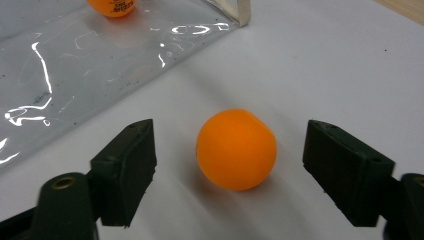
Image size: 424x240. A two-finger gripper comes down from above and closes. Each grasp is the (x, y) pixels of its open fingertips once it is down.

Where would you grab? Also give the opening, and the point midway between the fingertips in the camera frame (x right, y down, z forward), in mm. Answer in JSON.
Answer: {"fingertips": [[179, 143], [287, 178]], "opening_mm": 61, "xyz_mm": [11, 22, 118]}

